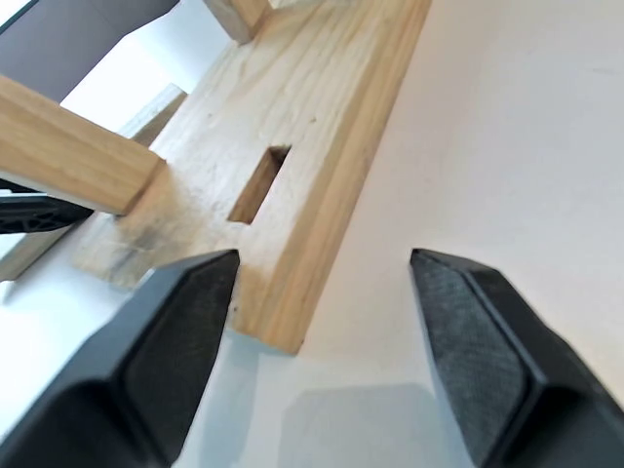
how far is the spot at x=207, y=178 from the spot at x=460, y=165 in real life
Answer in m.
Approximately 0.106 metres.

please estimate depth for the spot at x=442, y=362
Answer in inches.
Approximately 3.1 inches.

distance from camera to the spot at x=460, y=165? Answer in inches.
Approximately 4.4 inches.

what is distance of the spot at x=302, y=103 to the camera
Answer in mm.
Approximately 133 millimetres.

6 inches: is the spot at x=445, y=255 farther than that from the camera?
No.

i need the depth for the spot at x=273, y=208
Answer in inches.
Approximately 4.3 inches.

